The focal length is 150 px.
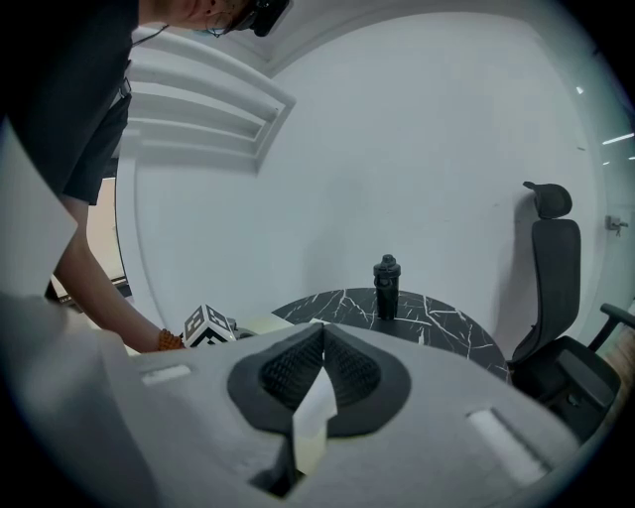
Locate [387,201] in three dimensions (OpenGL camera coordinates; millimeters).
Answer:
(369, 259, -750)

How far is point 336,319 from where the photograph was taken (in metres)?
0.53

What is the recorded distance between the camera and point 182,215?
757 mm

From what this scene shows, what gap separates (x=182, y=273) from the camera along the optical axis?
75.6 centimetres

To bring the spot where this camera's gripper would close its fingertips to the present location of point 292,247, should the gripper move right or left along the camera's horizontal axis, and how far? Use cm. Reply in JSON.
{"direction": "left", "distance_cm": 20.6}

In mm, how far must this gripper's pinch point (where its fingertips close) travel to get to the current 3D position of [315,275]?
996

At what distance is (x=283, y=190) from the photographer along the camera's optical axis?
42.89 inches

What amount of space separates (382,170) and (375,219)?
10.92 inches

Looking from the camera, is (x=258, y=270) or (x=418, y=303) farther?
(x=258, y=270)

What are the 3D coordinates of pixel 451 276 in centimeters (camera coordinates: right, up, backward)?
(70.8, -14.3, -63.9)

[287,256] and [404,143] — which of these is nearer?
[404,143]

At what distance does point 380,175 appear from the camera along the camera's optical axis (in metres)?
0.73

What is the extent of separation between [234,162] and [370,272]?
4.422 ft

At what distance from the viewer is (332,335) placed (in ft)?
0.29

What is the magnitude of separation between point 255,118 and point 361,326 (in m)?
1.68

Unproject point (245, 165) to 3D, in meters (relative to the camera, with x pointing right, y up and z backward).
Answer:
(-0.644, 0.737, -1.125)

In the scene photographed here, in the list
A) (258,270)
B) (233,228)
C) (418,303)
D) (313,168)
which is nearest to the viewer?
(418,303)

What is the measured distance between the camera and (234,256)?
106.6 cm

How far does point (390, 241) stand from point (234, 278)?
3.681 ft

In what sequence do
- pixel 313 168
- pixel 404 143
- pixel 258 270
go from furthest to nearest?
pixel 258 270, pixel 313 168, pixel 404 143

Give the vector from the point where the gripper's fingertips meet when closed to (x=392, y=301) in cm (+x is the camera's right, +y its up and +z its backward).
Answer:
(25.2, -12.0, -35.2)

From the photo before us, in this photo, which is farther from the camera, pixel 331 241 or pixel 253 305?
pixel 253 305

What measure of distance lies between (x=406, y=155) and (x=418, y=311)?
746 mm

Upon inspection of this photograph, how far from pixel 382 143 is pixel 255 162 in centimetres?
108.9

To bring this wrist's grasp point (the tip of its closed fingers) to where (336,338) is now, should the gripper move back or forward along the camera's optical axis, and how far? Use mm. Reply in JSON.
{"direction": "back", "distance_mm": 21}

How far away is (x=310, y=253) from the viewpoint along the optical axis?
3.534 feet

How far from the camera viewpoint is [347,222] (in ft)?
2.92
